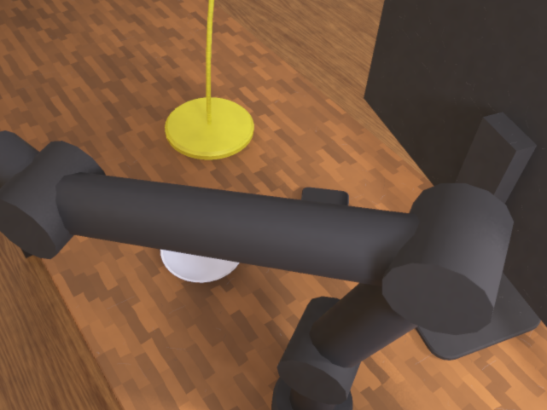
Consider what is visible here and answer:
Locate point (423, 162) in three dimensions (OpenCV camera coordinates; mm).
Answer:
(204, -58, 768)

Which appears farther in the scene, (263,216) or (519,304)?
(519,304)

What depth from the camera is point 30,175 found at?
0.45m

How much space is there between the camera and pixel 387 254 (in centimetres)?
36.8

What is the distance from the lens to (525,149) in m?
0.56

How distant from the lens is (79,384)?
5.214 ft

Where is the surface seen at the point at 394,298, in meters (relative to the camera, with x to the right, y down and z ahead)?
(0.081, 0.063, 0.376)

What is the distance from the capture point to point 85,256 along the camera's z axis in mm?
789

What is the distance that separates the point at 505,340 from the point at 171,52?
2.664 feet

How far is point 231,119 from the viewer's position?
3.199 ft

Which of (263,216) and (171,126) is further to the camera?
(171,126)

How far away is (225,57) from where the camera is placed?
3.706ft

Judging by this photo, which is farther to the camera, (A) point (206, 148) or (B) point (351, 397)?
(A) point (206, 148)

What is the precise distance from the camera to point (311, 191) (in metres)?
0.88

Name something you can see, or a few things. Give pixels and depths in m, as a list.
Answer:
- monitor [530,137]: 0.575 m

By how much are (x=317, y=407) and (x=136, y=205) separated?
1.003ft

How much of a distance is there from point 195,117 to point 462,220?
687 millimetres

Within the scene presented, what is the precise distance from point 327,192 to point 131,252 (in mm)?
315
